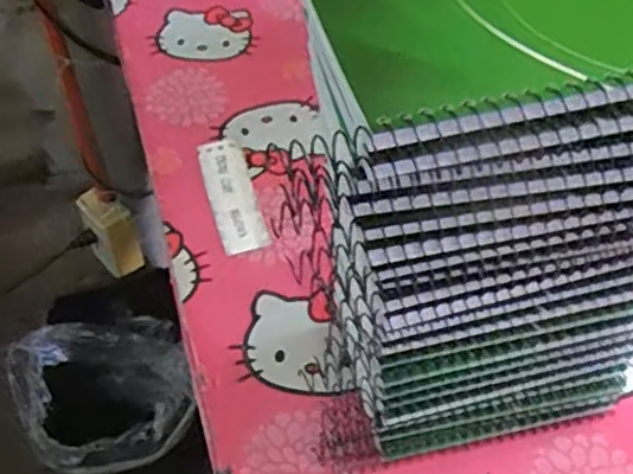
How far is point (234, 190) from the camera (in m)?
0.52
